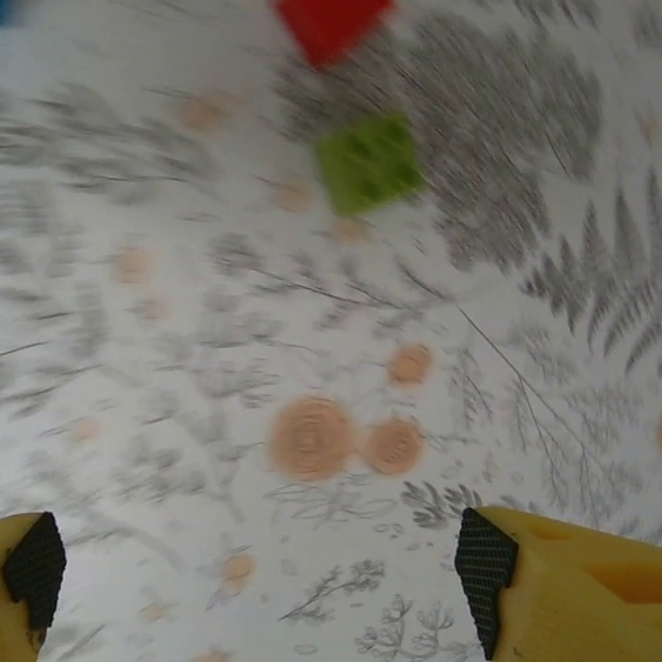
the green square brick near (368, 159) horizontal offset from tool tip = 4.3 cm right
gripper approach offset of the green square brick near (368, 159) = 14.1 cm
